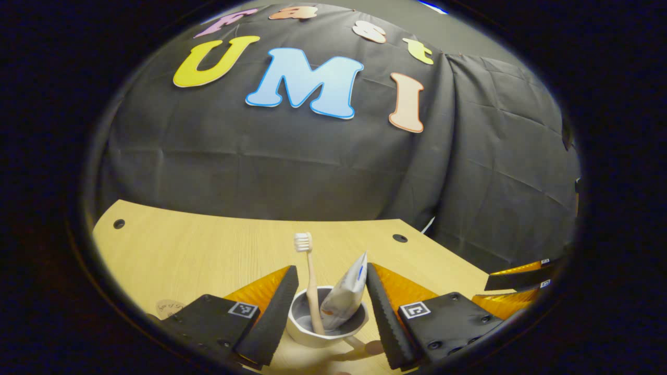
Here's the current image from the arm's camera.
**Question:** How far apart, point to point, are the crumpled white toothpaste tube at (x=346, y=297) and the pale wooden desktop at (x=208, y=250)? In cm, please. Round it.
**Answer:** 35

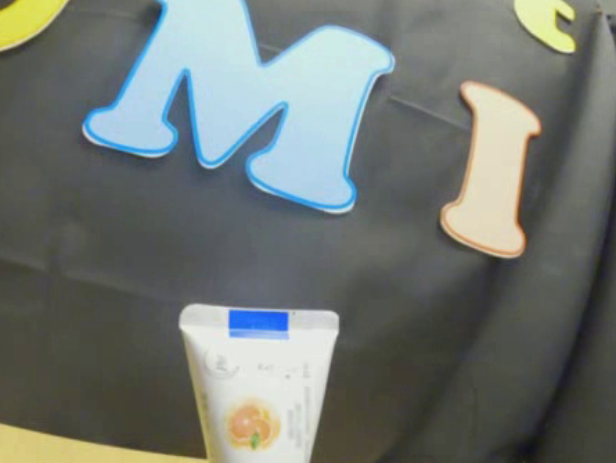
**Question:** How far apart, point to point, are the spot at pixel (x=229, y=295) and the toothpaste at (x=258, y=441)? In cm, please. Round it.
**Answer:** 55

